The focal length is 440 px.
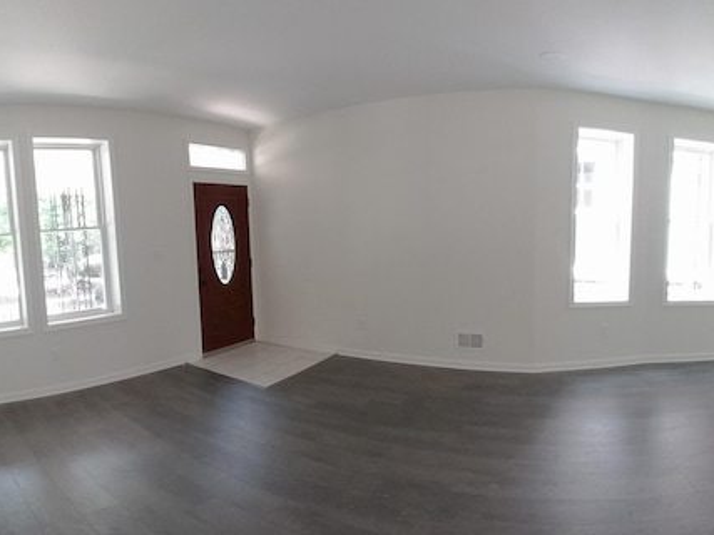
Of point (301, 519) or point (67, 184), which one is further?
point (67, 184)

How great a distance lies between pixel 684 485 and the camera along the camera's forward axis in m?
2.72

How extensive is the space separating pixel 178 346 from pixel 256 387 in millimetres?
1283

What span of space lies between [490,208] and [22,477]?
441 centimetres

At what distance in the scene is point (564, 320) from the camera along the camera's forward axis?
4788 mm

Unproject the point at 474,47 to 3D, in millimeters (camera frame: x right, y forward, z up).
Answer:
(804, 3339, 1580)

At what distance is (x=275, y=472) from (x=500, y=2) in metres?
3.01

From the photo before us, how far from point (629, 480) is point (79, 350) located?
14.5 feet

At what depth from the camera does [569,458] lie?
116 inches

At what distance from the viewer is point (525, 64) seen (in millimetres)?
3757

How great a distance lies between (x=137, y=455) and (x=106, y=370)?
1.81 m

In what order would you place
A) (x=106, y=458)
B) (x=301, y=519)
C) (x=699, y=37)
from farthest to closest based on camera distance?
(x=699, y=37) > (x=106, y=458) > (x=301, y=519)

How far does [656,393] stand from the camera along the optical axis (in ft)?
13.9

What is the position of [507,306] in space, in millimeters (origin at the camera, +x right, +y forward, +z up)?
(1440, 4670, -392)

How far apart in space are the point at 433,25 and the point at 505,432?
2.76 metres

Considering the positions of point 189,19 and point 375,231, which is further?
point 375,231

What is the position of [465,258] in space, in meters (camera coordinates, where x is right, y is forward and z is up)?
(1.05, 4.71, 0.09)

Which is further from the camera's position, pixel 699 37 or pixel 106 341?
pixel 106 341

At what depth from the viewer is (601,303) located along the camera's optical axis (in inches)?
194

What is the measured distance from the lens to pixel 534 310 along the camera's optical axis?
4638 millimetres

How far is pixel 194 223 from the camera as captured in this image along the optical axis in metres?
4.87

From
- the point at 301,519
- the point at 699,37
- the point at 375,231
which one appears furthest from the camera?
the point at 375,231

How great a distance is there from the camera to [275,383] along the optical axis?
163 inches
